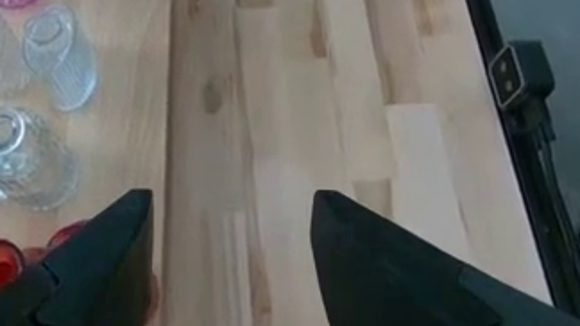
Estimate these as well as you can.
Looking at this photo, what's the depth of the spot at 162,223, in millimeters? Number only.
456
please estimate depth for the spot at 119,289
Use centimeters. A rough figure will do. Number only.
7
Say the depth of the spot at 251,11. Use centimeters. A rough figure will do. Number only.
58
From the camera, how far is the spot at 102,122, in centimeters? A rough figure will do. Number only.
48
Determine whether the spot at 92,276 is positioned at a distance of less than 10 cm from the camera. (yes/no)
yes
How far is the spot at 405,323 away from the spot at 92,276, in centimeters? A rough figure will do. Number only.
4
